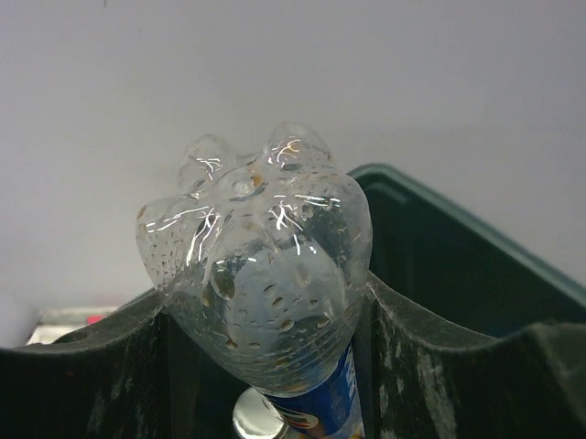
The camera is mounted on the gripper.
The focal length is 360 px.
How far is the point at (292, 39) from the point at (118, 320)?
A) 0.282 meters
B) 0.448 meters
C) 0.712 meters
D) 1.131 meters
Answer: A
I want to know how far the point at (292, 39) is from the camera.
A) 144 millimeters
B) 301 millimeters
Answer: B
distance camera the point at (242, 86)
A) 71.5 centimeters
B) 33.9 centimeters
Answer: B
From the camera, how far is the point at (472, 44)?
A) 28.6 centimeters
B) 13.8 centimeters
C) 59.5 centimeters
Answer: A
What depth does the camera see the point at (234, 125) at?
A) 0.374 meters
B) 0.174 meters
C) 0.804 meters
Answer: A
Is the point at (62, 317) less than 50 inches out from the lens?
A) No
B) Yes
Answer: B
